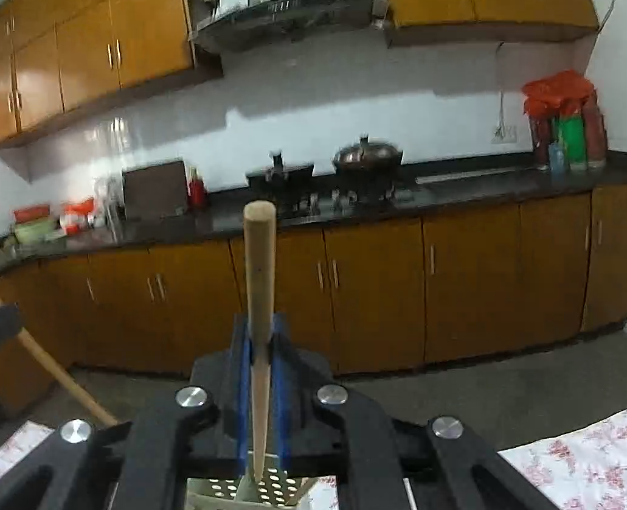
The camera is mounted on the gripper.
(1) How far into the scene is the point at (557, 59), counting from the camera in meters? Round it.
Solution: 1.6m
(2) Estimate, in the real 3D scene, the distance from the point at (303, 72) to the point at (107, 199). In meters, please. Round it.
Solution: 1.3m
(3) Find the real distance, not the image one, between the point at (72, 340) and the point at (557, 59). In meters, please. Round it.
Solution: 3.2m
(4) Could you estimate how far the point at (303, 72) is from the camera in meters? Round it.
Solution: 1.8m
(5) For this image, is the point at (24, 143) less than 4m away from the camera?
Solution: yes
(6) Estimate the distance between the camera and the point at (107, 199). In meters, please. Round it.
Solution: 2.0m
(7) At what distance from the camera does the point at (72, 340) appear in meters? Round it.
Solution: 1.8m
